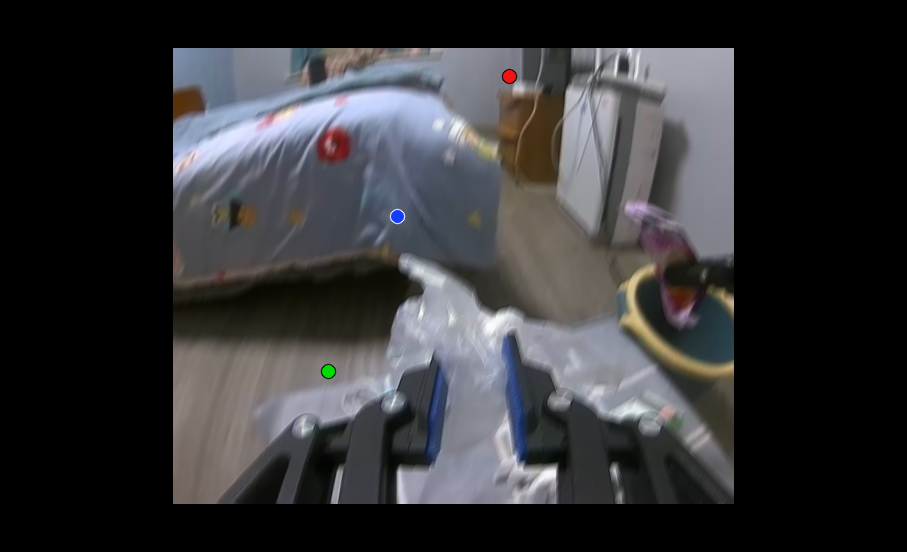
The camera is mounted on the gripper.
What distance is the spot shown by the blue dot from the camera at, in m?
0.577 m
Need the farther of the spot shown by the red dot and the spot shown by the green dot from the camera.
the spot shown by the red dot
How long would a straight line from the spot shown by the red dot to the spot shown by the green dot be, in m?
3.106 m
